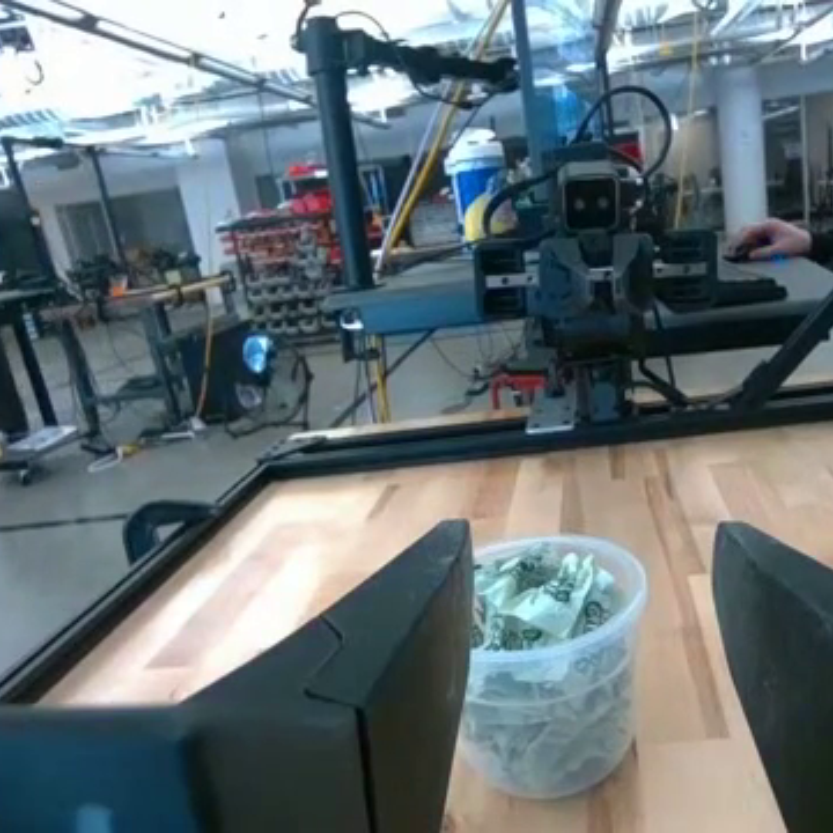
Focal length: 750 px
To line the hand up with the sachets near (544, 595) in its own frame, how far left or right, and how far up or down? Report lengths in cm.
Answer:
0.4cm left, 10.5cm down.
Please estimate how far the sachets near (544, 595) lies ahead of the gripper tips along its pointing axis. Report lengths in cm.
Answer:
15.2cm forward.
